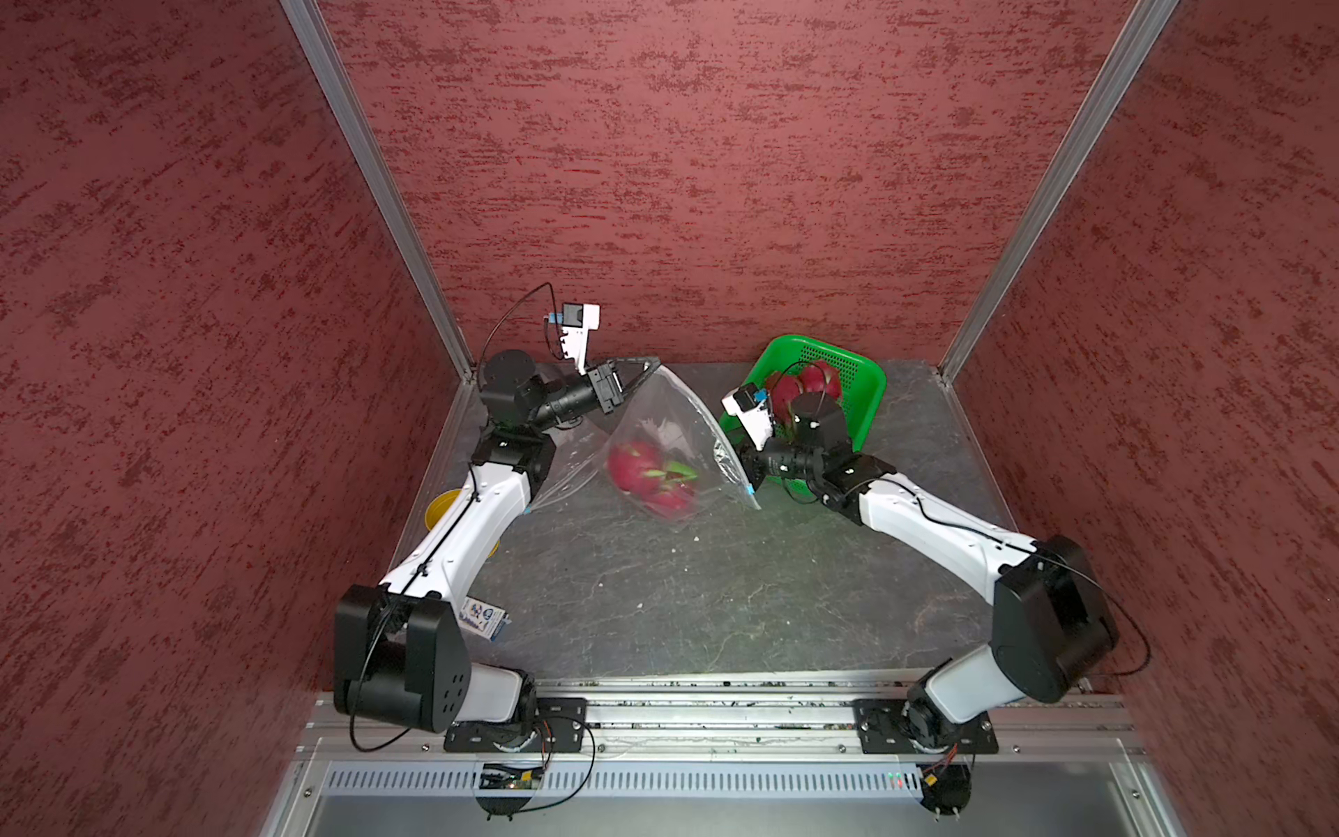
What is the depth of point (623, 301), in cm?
111.7
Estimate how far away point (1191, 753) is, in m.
0.674
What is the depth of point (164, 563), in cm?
54.4
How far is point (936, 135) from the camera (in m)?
0.850
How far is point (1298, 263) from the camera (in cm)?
55.8
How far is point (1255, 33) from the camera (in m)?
0.601
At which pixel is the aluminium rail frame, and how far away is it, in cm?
(788, 734), 75.4 cm
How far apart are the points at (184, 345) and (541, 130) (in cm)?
57.9
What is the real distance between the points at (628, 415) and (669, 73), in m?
0.529
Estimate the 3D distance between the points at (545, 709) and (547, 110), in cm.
94.1
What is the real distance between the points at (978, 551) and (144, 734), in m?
0.872
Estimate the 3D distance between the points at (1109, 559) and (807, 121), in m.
0.855
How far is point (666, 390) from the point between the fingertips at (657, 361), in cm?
4.6
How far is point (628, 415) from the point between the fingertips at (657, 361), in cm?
11.5
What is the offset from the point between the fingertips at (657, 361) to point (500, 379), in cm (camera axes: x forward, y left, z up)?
-12.7, 17.0, -3.3
